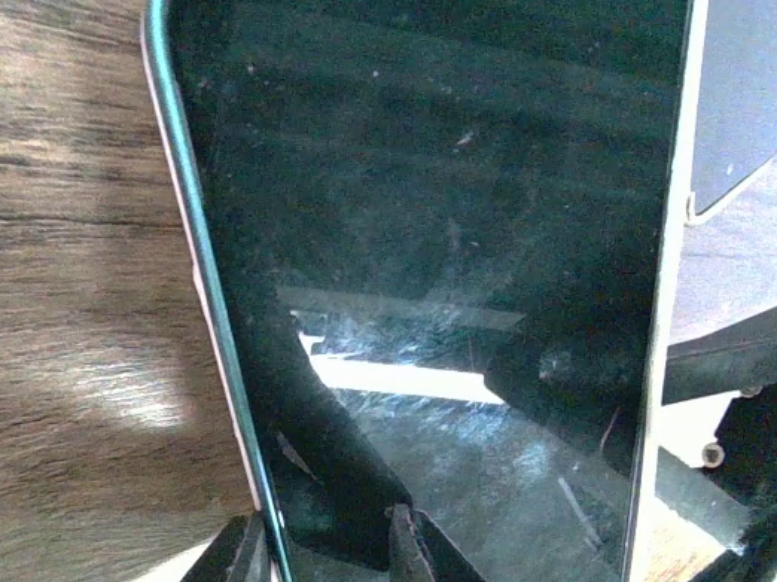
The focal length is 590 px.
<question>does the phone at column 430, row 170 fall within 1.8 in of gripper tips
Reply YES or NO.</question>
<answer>NO</answer>
